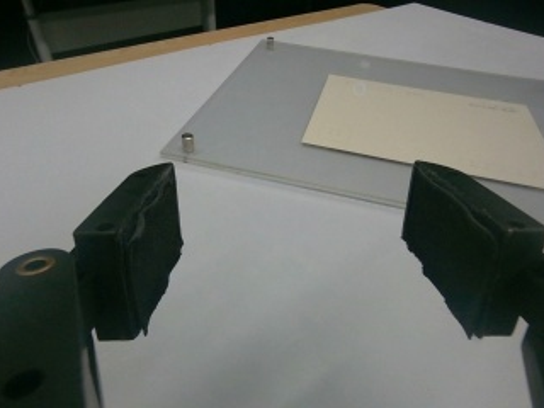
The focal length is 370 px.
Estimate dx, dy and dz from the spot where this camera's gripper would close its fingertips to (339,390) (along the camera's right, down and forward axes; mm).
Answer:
(23, 80, 42)

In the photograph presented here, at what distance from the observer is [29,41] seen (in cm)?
142.1

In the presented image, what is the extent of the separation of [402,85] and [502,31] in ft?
0.961

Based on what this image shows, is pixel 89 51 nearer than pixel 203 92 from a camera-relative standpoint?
No

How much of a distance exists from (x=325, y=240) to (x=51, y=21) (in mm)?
1649

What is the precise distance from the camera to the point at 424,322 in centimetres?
17.5

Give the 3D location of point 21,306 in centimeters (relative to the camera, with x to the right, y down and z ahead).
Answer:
(-4.1, 1.7, 5.9)

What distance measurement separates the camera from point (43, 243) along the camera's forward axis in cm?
19.8

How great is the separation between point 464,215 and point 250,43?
414mm

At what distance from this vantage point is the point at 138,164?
25.4cm

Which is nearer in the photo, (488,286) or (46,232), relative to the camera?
(488,286)

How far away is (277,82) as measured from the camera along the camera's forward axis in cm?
35.9

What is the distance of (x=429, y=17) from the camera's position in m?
0.567

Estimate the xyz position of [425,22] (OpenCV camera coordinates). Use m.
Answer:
(0.227, -0.268, 0.543)

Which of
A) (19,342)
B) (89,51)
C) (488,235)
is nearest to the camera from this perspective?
(19,342)

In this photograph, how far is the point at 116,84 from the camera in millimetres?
345

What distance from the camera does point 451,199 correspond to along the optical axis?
84 millimetres

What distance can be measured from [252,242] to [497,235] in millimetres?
147

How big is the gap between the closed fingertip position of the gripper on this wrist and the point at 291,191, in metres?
0.133

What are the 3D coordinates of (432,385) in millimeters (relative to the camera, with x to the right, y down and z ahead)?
(67, 76, 153)

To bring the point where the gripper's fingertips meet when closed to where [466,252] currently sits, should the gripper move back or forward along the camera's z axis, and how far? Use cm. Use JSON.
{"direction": "back", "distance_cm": 2.8}

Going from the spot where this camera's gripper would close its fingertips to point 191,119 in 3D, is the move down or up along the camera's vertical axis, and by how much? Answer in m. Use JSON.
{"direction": "up", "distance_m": 0.064}

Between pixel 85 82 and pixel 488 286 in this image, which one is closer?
pixel 488 286

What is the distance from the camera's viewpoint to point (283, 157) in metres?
0.266

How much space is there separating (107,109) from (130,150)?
68mm

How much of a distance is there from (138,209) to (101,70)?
34.9 cm

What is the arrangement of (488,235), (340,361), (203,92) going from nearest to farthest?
(488,235), (340,361), (203,92)
